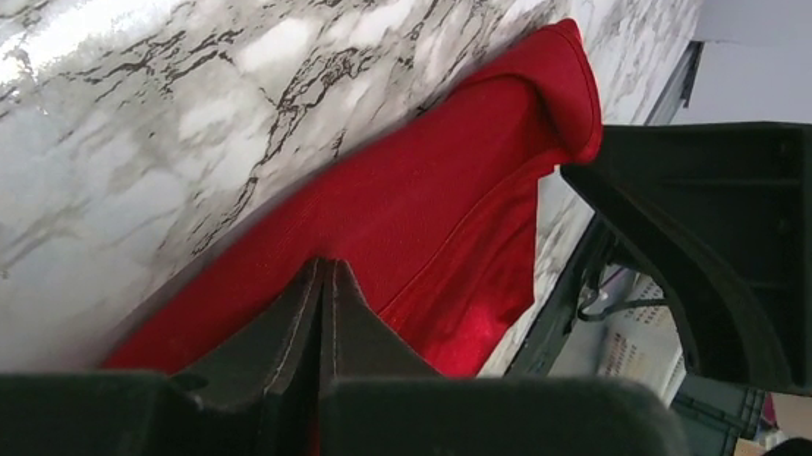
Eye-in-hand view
**Question:** how far do the fingers have to go forward to get to the cloth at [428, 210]
**Answer:** The forward distance from the fingertips along the gripper's axis to the cloth is 3.2 centimeters.

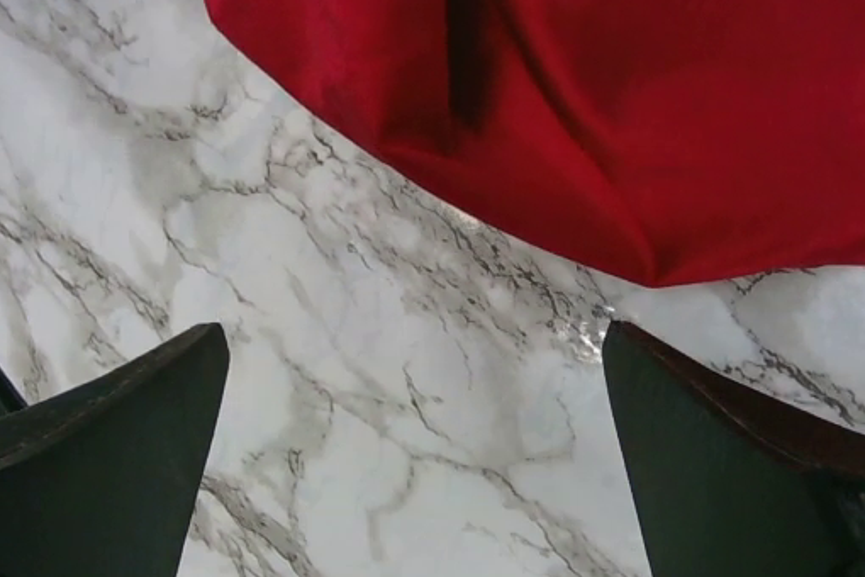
**Question:** how far do the fingers have to go forward to get to the cloth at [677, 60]
**Answer:** The forward distance from the fingertips along the gripper's axis to the cloth is 8.8 centimeters.

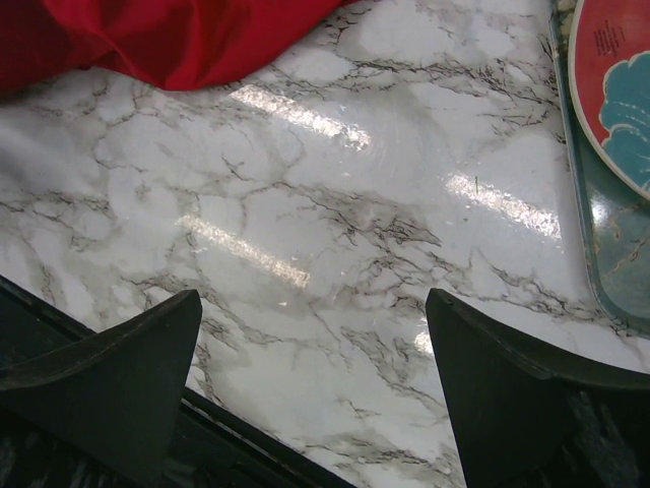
**Question:** how far do the fingers have to go forward to get to the cloth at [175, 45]
**Answer:** The forward distance from the fingertips along the gripper's axis to the cloth is 22.9 centimeters.

